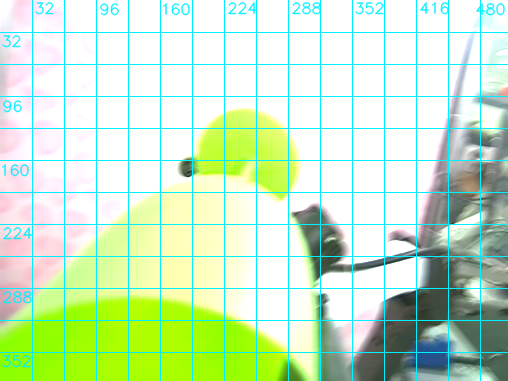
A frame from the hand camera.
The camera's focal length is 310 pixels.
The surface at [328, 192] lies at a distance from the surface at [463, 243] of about 337 mm.
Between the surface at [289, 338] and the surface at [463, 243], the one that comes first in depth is the surface at [289, 338].
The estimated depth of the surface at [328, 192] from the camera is 766 mm.
